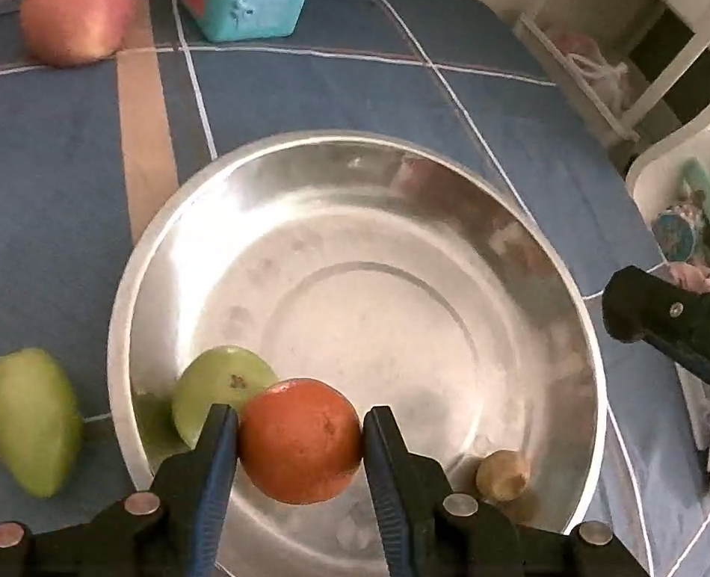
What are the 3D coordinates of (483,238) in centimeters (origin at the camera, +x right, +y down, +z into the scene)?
(7.2, -2.7, 24.9)

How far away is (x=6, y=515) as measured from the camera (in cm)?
11.9

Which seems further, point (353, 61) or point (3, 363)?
point (353, 61)

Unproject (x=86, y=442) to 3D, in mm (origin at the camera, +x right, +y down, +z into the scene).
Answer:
(-100, 59, 145)

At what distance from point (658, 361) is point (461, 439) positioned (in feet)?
0.673

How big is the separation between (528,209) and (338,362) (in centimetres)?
18.5

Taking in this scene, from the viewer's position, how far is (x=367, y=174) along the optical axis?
232 mm

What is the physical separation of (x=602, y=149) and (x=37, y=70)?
0.487 m

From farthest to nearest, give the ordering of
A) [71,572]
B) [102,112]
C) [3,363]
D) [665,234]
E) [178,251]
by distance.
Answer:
[665,234] > [102,112] > [178,251] > [3,363] > [71,572]

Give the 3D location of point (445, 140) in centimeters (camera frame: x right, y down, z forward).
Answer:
(6.4, -10.0, 30.0)

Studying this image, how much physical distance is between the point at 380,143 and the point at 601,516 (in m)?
0.244

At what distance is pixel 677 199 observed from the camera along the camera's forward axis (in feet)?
1.443

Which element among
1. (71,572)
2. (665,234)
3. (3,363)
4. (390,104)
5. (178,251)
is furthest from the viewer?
(665,234)

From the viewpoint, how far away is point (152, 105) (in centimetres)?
21.9

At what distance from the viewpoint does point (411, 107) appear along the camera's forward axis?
304mm

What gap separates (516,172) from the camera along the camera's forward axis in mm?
317

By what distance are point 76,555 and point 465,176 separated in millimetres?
237

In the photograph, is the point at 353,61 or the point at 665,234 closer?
the point at 353,61

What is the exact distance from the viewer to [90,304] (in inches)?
6.59

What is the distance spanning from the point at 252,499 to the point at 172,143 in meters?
0.173

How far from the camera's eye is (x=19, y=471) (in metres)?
0.114

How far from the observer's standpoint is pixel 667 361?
0.301 m

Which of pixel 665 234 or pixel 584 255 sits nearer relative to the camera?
pixel 584 255
